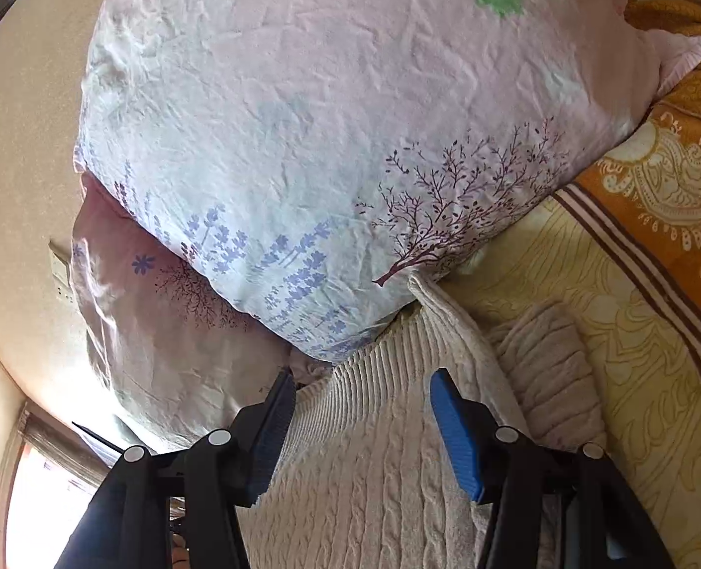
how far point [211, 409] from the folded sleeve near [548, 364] Roughly 32.9 cm.
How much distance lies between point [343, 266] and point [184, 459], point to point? 13.4 cm or so.
